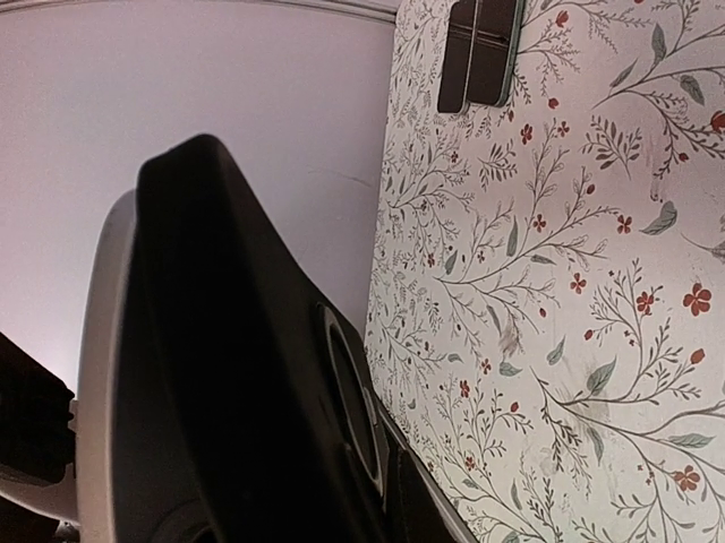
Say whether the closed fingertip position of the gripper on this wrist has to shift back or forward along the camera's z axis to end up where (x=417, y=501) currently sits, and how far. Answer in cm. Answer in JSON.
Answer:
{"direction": "back", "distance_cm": 2.7}

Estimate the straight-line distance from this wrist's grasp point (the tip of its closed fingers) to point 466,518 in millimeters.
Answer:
329

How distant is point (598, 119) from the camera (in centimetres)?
21.4

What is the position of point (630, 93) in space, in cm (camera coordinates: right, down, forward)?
(16.7, -11.1, 18.6)

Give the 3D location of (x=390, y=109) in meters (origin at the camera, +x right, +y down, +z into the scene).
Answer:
(0.045, -0.281, 0.635)

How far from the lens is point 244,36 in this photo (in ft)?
2.029

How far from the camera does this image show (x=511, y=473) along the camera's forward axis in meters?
0.280

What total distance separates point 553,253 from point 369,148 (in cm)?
52.4

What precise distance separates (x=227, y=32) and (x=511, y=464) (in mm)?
797

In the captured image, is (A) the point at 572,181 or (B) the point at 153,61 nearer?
(A) the point at 572,181

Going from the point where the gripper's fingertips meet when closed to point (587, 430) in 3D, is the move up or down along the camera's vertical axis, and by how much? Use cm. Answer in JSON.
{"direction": "down", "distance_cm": 5.4}

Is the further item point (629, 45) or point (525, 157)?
point (525, 157)

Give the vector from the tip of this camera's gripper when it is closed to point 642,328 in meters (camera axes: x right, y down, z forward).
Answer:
(0.159, -0.018, 0.088)

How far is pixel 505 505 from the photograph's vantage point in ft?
0.915

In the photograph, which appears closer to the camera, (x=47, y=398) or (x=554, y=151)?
(x=47, y=398)

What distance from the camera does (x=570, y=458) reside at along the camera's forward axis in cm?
22.1

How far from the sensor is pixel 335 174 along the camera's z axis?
0.711 meters

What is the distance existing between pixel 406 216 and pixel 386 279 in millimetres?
116

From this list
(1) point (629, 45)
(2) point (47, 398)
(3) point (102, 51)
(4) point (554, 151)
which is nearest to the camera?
(2) point (47, 398)

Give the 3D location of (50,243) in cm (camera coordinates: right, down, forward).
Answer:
(-60.1, -5.0, 57.0)

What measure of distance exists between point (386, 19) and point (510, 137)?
546 millimetres

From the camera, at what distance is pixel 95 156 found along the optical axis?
1.887 ft

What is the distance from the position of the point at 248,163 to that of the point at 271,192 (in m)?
0.069

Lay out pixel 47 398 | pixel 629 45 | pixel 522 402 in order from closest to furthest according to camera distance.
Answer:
pixel 47 398 < pixel 629 45 < pixel 522 402

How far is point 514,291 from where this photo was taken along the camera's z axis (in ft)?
1.001

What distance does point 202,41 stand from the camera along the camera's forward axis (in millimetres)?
597

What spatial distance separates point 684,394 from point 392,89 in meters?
0.623
